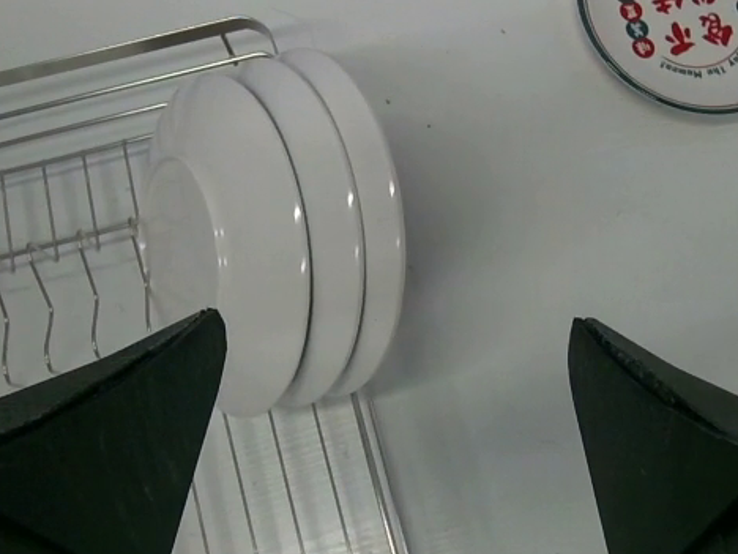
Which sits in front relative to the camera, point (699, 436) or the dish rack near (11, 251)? Point (699, 436).
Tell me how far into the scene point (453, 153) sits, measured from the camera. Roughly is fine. Its depth is about 0.47 m.
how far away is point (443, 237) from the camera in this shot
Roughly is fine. 0.46 m or so.
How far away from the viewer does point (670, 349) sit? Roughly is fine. Depth: 0.43 m.
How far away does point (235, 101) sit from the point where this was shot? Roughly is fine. The camera is 0.32 m from point (235, 101).
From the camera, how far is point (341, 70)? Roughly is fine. Roughly 0.31 m from the viewpoint.
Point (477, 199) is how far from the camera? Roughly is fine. It's about 0.46 m away.
